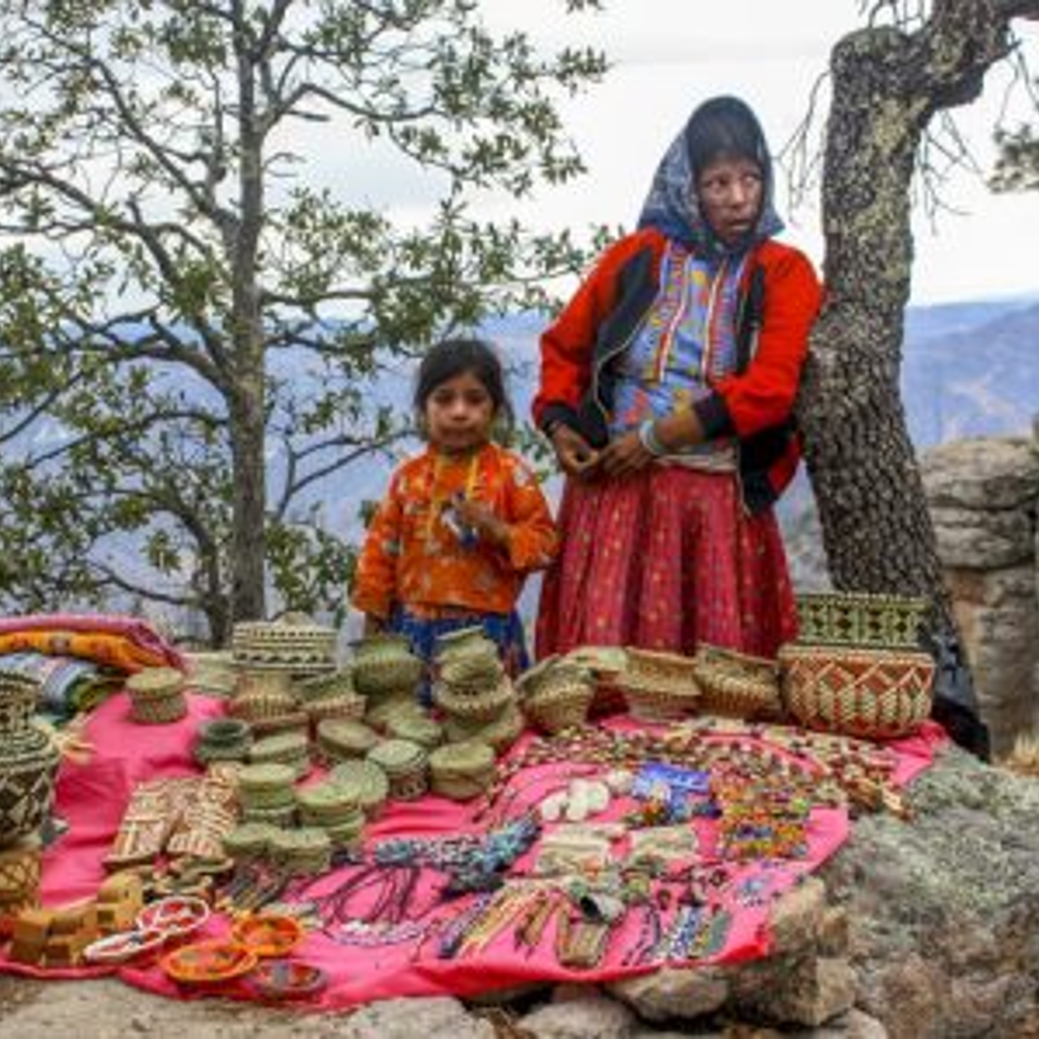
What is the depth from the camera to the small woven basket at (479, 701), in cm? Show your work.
Opposite edges: (433, 704), (517, 695)
True size across the line of sight: about 25.7 cm
Size in the image = sqrt((517 - 433)^2 + (704 - 695)^2) = 84 px
Focal length: about 1540 px
Depth = focal length * true size / size in the image = 1540 * 25.7 / 84 = 471.2 cm
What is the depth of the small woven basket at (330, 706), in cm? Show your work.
Opposite edges: (306, 713), (365, 704)
True size across the line of sight: about 18.9 cm
Size in the image = sqrt((365 - 306)^2 + (713 - 704)^2) = 60 px
Depth = focal length * true size / size in the image = 1540 * 18.9 / 60 = 485.1 cm
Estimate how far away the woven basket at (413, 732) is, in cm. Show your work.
Opposite edges: (386, 720), (443, 735)
True size across the line of sight: about 18.4 cm
Size in the image = sqrt((443 - 386)^2 + (735 - 720)^2) = 59 px
Depth = focal length * true size / size in the image = 1540 * 18.4 / 59 = 480.3 cm
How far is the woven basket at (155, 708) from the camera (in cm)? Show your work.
Opposite edges: (129, 712), (187, 707)
True size across the line of sight: about 18.6 cm
Size in the image = sqrt((187 - 129)^2 + (712 - 707)^2) = 58 px
Depth = focal length * true size / size in the image = 1540 * 18.6 / 58 = 493.9 cm
